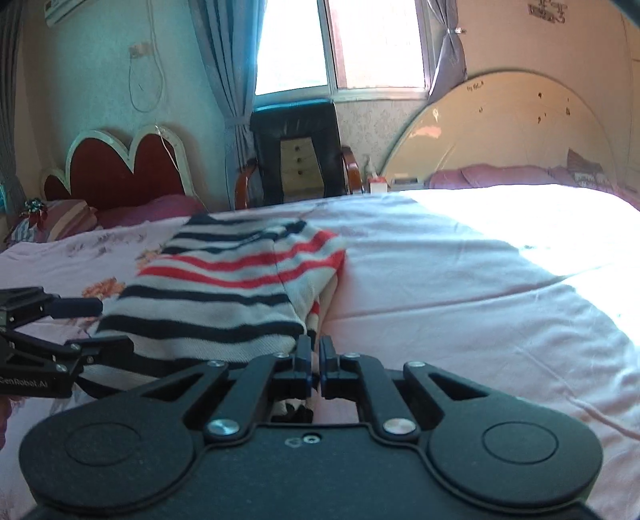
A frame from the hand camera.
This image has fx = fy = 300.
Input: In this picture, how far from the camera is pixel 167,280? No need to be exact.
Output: 26 cm.
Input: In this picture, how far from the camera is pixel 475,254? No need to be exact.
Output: 33 cm.
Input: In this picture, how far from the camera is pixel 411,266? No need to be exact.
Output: 32 cm.
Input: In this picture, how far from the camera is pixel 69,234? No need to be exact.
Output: 133 cm.
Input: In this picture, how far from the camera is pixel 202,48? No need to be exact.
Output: 115 cm.
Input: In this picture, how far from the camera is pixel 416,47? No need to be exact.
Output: 124 cm.
